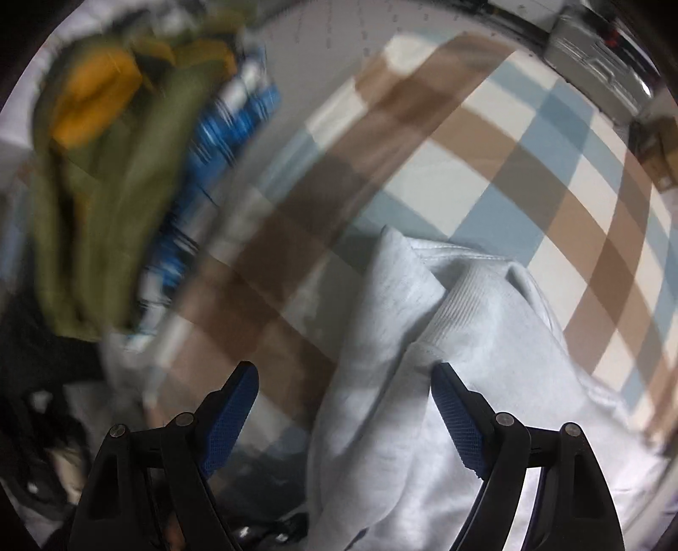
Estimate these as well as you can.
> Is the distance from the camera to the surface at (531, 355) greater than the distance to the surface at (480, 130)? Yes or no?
no
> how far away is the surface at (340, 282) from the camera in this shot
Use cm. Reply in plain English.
Maybe 17.9 centimetres.
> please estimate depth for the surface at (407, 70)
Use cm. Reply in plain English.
The surface at (407, 70) sits about 15.8 centimetres away.
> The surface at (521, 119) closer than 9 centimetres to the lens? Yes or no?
no
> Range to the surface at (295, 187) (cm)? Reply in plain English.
Depth: 18.3 centimetres.
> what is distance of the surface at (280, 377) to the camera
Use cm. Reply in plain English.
It's roughly 18.8 centimetres from the lens.
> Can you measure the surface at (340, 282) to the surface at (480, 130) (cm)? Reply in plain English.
About 16.1 centimetres apart.
